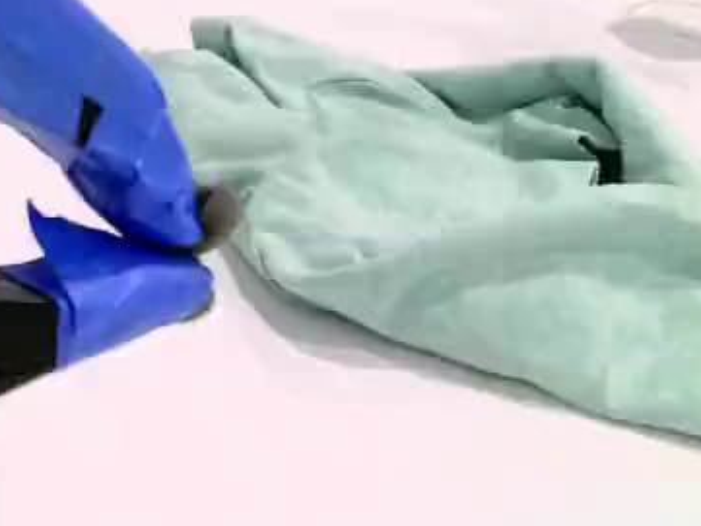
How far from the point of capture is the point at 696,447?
0.184 meters

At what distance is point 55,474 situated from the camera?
6.41 inches

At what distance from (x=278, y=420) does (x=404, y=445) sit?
28mm

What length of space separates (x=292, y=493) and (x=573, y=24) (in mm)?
363

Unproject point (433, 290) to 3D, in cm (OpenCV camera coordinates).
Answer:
(2.0, 0.7, 20.3)

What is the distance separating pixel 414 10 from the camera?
0.459m

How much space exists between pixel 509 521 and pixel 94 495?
0.262 feet

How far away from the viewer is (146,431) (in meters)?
0.175

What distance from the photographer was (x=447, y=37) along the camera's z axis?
0.421 meters

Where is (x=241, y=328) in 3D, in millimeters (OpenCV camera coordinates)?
(-28, 19, 210)

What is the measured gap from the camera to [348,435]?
0.179 m

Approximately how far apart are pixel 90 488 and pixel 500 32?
1.146 ft

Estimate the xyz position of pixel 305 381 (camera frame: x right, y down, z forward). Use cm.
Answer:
(-1.1, 3.1, 19.4)

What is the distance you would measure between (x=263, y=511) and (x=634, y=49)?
33.9 centimetres

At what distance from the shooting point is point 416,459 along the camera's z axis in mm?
174

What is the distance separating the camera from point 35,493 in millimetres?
158

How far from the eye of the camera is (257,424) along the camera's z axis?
0.589ft
